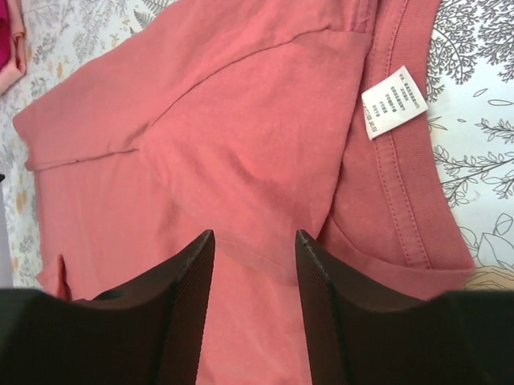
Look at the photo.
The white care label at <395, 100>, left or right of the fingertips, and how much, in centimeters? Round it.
Centering the tool tip on the white care label at <395, 100> calls for a sideways translation of 8cm right.

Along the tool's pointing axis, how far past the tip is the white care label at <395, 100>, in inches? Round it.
Measured along the approach axis, the fingertips are short of the white care label at <395, 100> by 3in.

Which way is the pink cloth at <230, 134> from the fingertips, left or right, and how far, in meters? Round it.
The lateral shift required before the jaws line up with the pink cloth at <230, 134> is 0.02m left.

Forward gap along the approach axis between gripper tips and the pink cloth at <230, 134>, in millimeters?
The along-axis distance from the fingertips to the pink cloth at <230, 134> works out to 118mm.

